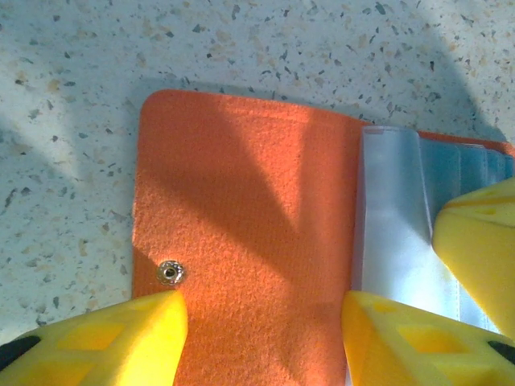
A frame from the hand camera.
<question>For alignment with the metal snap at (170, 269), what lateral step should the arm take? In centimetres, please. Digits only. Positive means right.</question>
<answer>-2.6</answer>
